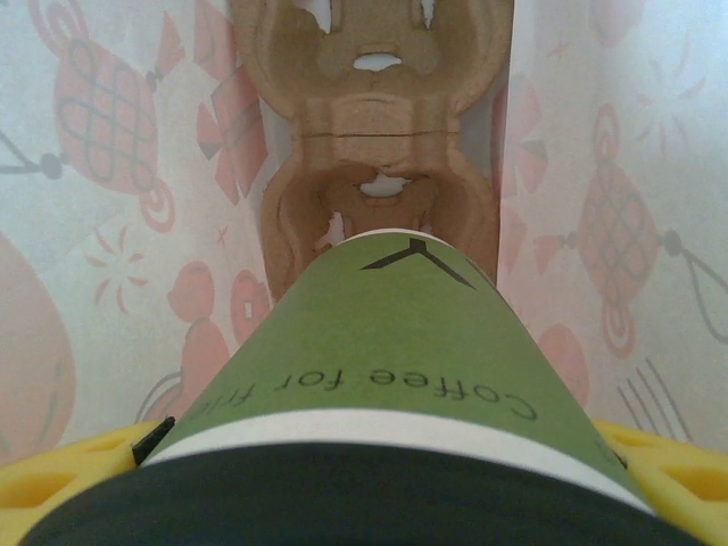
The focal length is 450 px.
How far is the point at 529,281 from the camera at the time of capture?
174 mm

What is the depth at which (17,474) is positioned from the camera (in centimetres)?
6.7

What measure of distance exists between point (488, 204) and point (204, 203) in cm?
11.8

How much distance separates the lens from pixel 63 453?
2.96 inches

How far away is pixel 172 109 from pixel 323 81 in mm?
81

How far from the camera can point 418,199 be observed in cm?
24.0

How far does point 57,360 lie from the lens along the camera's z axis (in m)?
0.10

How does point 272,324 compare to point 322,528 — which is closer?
point 322,528

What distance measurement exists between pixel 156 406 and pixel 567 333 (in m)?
0.13

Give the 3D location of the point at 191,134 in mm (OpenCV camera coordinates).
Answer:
(-59, -50, 158)

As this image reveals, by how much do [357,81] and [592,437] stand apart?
0.612 feet

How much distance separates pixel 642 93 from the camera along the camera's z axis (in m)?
0.10

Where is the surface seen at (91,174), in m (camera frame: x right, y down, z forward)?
(-0.070, -0.026, 0.116)

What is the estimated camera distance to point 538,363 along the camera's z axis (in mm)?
77

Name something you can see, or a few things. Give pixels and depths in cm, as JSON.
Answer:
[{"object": "green coffee cup", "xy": [387, 377], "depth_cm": 6.2}, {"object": "red bag", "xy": [637, 228], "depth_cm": 10.1}, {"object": "cardboard tray", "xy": [381, 126], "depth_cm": 18.9}]

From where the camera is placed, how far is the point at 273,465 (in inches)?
1.90

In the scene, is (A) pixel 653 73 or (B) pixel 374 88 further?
(B) pixel 374 88

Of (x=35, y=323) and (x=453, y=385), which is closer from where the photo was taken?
(x=453, y=385)
